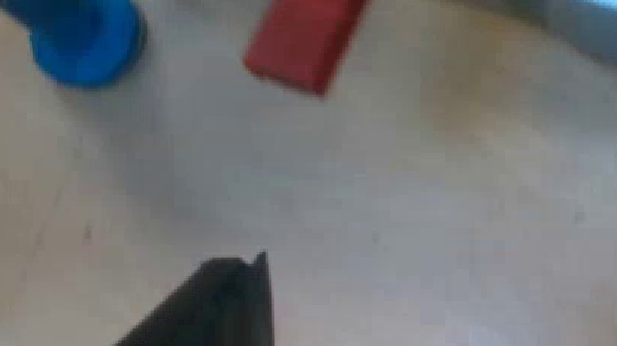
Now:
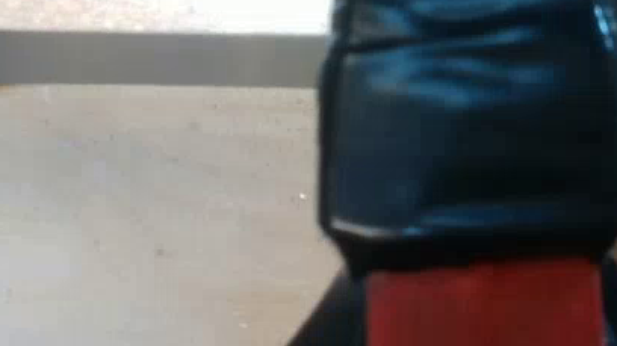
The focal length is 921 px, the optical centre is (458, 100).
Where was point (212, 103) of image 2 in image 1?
out of view
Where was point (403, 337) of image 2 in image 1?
out of view
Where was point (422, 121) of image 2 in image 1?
out of view
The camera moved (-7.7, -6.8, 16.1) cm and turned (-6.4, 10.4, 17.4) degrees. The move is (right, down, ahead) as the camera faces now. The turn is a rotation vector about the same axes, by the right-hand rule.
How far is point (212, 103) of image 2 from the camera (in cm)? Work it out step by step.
Match in image 1: out of view, so can't triangulate
Estimated depth ~ 24.5 cm
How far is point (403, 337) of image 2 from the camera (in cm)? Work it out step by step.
Match in image 1: out of view, so can't triangulate
Estimated depth ~ 7.8 cm
